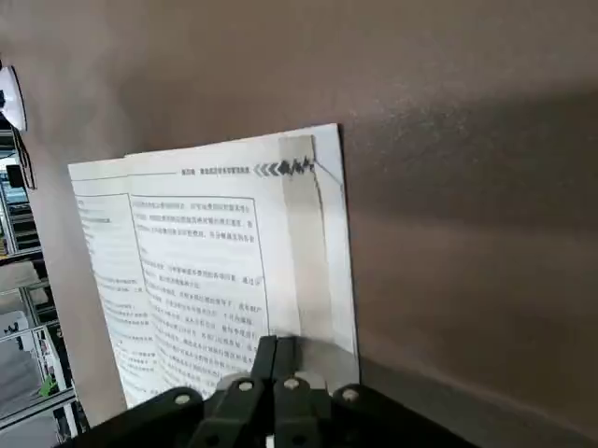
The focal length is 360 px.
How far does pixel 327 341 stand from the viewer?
143mm

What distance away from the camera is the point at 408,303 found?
0.373 ft

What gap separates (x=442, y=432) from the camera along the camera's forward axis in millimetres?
86

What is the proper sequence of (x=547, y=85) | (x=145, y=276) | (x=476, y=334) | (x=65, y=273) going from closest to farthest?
1. (x=547, y=85)
2. (x=476, y=334)
3. (x=145, y=276)
4. (x=65, y=273)

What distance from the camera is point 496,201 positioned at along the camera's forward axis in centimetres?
8.8

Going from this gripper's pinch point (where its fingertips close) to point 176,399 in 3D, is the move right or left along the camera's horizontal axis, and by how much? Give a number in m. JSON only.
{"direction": "left", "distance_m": 0.026}

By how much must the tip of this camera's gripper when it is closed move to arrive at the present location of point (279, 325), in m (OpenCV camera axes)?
(0.000, -0.011, 0.003)

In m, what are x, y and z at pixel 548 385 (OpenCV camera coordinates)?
(0.060, 0.039, 0.087)

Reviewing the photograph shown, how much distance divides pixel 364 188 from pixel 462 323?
0.050 m

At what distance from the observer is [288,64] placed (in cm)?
13.3

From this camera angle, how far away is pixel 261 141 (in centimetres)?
14.6

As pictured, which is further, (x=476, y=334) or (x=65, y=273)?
(x=65, y=273)

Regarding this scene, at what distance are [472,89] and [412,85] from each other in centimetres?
1.7

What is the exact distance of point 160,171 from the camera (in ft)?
0.651

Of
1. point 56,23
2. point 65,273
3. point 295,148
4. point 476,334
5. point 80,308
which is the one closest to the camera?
point 476,334

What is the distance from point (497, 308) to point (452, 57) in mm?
65

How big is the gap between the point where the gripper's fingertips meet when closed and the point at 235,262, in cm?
4.5

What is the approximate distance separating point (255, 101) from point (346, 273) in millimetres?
81

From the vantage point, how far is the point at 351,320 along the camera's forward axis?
13.3 cm

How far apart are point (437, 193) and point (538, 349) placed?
0.149 feet

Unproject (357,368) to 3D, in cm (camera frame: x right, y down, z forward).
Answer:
(2.2, 5.4, 13.6)

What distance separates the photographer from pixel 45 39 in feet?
1.497

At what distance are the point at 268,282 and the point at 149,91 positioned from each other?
16.2 cm

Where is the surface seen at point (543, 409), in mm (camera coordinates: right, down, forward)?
(60, 46, 89)

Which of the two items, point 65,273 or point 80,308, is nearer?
point 80,308

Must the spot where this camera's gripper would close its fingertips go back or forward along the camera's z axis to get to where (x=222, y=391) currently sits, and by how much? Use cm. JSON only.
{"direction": "back", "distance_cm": 4.4}

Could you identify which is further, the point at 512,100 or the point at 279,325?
the point at 279,325
